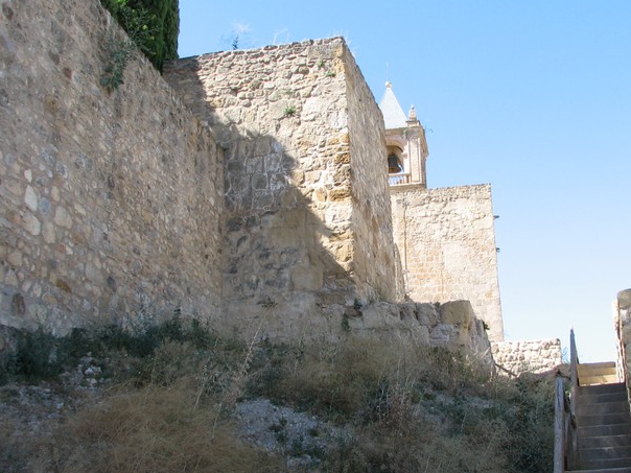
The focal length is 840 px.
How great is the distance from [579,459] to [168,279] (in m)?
5.11

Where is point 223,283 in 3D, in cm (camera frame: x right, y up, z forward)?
(-132, -67, 1195)

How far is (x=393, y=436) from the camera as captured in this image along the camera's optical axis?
24.2ft

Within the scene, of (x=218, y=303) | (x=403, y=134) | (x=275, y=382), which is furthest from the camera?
(x=403, y=134)

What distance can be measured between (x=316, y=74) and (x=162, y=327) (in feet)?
16.9

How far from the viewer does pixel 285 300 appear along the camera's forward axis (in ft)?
38.1

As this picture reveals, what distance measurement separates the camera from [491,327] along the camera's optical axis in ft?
77.9

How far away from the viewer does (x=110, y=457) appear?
549 cm

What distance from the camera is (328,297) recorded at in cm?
1151

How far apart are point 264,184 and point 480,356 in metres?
3.95

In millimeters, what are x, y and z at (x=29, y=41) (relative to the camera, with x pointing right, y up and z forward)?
(-2686, 1837, 7967)

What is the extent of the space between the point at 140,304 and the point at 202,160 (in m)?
3.07

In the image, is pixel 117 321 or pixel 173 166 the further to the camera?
pixel 173 166

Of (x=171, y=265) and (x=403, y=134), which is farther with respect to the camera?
(x=403, y=134)

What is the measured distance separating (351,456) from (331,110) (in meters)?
6.60

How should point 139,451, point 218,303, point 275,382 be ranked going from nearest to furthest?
point 139,451 < point 275,382 < point 218,303

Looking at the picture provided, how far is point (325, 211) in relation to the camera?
11.9 m

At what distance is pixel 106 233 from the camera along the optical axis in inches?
350

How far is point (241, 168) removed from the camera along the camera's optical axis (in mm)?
12478

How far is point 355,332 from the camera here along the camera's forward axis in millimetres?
11104

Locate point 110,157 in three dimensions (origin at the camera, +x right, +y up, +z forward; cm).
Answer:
(-224, 87, 921)

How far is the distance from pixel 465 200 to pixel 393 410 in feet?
61.0

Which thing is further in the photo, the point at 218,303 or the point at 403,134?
the point at 403,134
